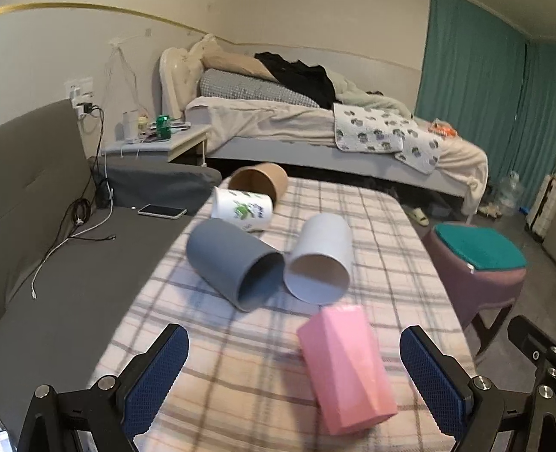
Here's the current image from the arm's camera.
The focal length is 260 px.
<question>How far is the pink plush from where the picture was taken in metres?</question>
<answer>I can't tell, because I don't see any pink plush.</answer>
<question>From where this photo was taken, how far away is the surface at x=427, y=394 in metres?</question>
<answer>0.069 metres</answer>
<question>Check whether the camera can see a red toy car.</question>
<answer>No</answer>
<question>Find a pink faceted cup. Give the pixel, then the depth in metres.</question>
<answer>x=346, y=371, 0.162 metres</answer>
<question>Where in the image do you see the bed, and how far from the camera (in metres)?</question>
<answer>x=324, y=131, 1.439 metres</answer>
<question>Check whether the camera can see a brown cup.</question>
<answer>Yes</answer>
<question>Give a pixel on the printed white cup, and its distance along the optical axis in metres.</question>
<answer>x=241, y=212, 0.366 metres</answer>
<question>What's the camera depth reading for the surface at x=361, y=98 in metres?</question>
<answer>1.683 metres</answer>
